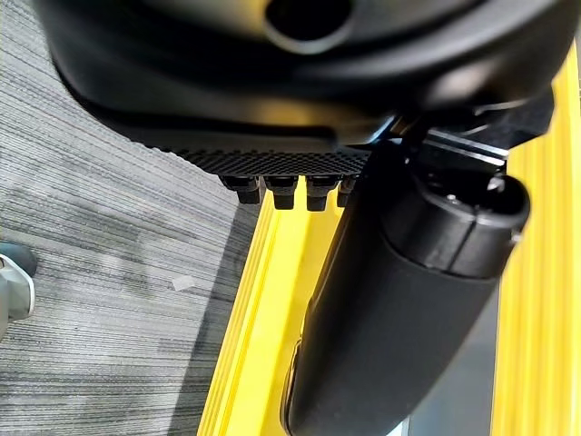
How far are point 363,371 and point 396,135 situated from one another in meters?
0.052

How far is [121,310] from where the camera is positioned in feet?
1.695

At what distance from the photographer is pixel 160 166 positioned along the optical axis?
22.20 inches

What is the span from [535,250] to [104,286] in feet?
2.055

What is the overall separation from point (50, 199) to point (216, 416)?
1.465ft

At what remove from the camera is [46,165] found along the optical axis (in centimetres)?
44.5

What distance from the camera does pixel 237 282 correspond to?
0.696m

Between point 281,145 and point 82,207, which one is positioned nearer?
point 281,145

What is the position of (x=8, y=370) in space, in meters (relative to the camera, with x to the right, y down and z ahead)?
(-0.452, 0.217, 0.407)

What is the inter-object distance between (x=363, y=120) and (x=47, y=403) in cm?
65.6

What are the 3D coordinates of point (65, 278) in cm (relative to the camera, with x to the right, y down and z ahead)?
(-40.1, 8.5, 46.0)

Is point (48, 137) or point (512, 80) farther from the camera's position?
point (48, 137)

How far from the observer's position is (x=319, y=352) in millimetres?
67

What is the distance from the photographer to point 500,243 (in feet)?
0.148

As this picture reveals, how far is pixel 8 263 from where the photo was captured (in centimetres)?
38.8

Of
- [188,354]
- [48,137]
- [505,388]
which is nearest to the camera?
[505,388]

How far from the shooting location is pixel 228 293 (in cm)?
67.9

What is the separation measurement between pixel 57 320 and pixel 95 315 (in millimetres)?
52

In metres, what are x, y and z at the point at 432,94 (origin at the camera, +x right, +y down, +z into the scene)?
(0.021, -0.022, 0.045)

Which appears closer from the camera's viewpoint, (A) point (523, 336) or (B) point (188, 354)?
(A) point (523, 336)

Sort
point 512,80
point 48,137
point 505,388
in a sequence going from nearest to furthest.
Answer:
point 512,80, point 505,388, point 48,137

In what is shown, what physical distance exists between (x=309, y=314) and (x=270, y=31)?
0.064 m

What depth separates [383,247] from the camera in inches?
1.95
